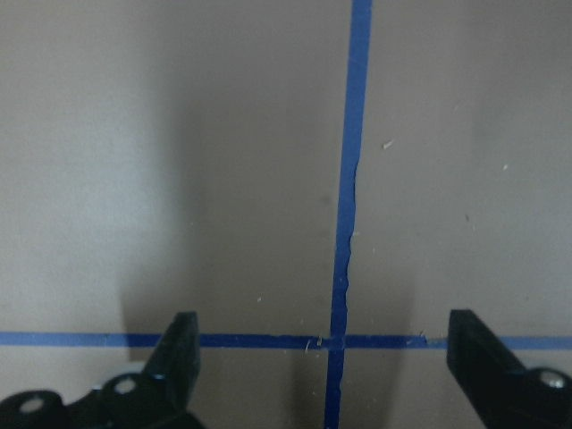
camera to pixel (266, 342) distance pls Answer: About 0.256 m.
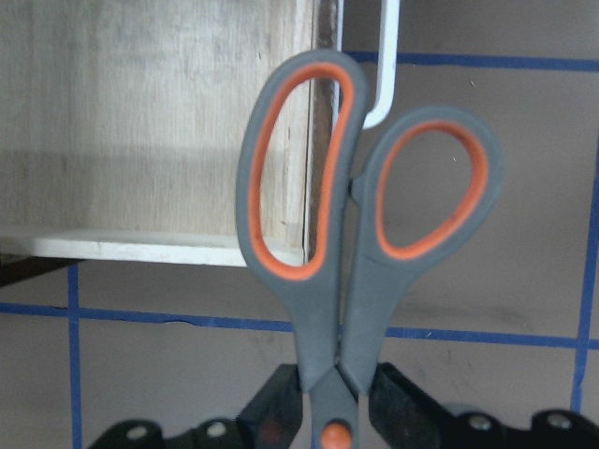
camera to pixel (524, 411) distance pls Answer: About 0.404 m.
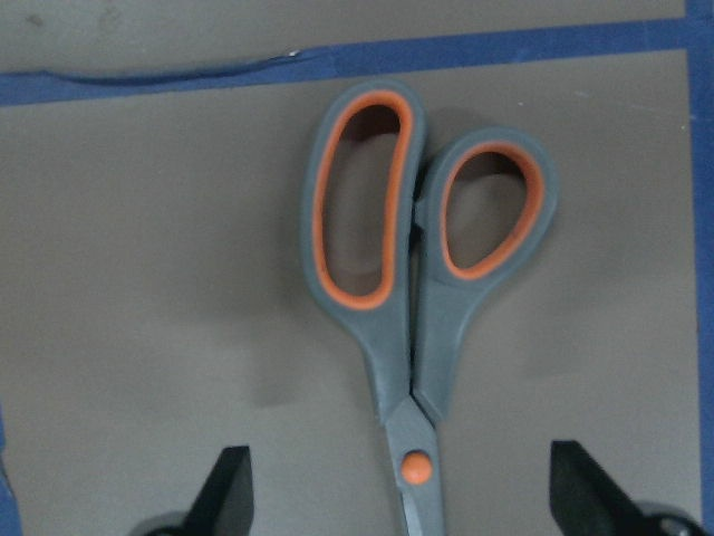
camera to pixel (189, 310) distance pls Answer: About 0.163 m.
